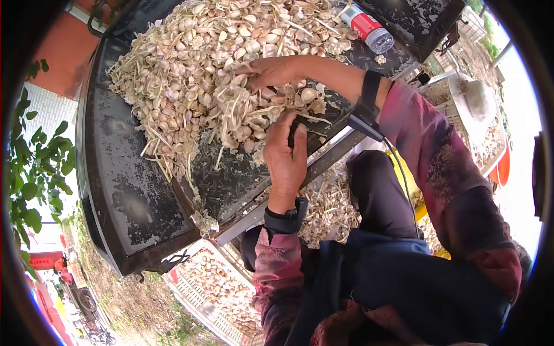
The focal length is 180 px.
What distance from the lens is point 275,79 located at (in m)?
0.243

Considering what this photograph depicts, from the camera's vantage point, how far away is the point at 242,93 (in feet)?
0.926

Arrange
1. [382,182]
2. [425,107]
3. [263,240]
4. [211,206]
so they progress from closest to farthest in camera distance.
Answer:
[425,107], [263,240], [382,182], [211,206]

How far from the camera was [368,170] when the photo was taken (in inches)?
13.74

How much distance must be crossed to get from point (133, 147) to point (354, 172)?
522 millimetres

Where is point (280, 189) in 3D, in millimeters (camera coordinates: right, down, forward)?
(5, 21, 282)

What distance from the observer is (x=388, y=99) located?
176 millimetres

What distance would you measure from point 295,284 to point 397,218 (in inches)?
10.70

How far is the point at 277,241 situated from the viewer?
0.930ft

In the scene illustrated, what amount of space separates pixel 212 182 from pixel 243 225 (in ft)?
0.382

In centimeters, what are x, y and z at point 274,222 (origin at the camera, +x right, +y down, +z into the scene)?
(-0.5, 7.6, 28.9)

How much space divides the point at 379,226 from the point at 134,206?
20.38 inches

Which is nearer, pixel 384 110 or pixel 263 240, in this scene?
pixel 384 110

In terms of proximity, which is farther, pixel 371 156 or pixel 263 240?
pixel 371 156

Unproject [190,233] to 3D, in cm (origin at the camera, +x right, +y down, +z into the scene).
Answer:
(-18.5, 12.2, 33.3)

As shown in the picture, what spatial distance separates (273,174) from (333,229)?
561 millimetres

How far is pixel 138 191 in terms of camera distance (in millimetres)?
264

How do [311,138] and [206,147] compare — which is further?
[206,147]

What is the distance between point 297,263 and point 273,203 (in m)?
0.129

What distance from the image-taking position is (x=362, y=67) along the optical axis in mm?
293

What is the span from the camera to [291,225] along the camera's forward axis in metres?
0.287

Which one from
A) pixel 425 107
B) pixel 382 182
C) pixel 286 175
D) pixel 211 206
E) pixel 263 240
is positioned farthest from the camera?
pixel 211 206

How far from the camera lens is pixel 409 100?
15.8 centimetres
